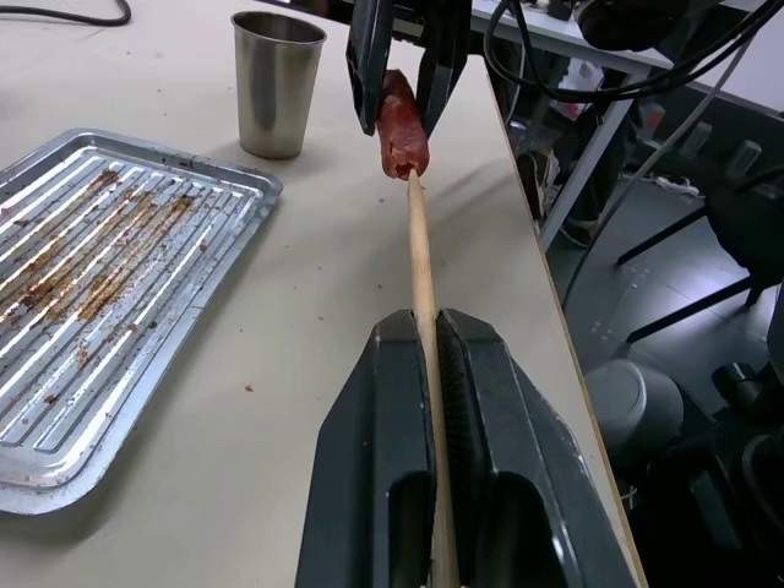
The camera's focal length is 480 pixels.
Prompt: If a horizontal line sweeps up the photo from its bottom edge, which would it touch first, the wooden skewer at [445, 550] or the sausage at [404, 140]?
Response: The wooden skewer.

Prompt: To pass between the sausage at [404, 140] and the cup at [276, 45] without going around either, which side of the cup at [276, 45] should the fingers skim past, left or right?
Response: Right.

Prompt: Counting sideways only, which of the wooden skewer at [445, 550] or the cup at [276, 45] sits farther from the left side of the frame?
Response: The wooden skewer.

Prompt: Which side of centre would the tray at [124, 232] appear on in a copy of this photo wrongly mirrored left-to-right twice, right or left?
Response: Left.

Prompt: To get the sausage at [404, 140] sharp after focusing on the wooden skewer at [445, 550], would the focus have to move farther out?
Response: Yes.

